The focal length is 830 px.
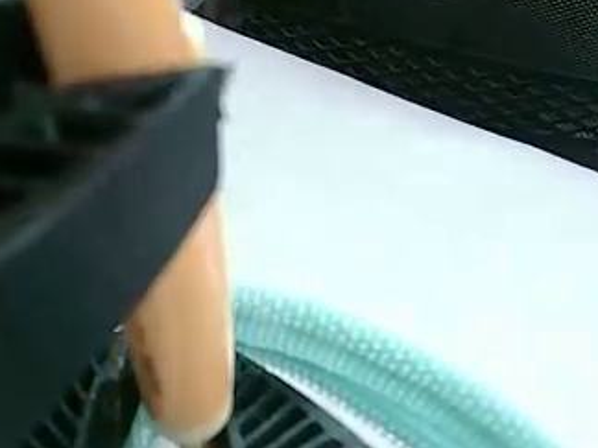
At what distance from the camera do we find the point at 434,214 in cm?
36.2

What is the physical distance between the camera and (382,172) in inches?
14.57

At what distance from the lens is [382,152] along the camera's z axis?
376 mm

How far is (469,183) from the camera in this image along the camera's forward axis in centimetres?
37.5

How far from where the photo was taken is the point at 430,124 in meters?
0.390

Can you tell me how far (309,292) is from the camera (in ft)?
1.082

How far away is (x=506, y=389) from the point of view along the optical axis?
0.323m

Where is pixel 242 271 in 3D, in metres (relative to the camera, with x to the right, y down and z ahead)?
(-0.022, 0.019, 0.331)

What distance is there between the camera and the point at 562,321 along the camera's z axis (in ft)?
1.128

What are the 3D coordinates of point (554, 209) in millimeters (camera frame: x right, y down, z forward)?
(111, -6, 375)

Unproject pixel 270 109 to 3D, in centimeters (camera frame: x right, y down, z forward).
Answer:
(-1.3, -5.2, 37.8)

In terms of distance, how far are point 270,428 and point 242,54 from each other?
0.307 m

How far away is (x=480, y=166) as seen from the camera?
0.381 metres
